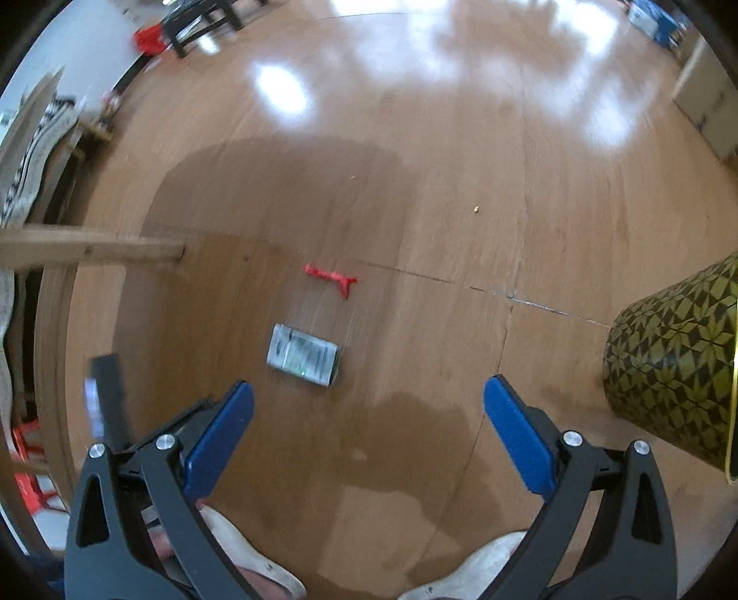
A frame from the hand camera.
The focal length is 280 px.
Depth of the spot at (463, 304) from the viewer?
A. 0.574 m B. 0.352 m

B

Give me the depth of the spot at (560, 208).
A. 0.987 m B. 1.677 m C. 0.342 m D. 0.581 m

C

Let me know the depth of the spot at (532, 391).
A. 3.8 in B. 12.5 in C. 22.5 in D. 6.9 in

B

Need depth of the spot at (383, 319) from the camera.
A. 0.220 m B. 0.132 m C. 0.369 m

C

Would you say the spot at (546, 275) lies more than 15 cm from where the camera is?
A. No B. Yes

B

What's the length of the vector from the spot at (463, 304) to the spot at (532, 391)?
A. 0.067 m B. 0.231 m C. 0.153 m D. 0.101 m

C

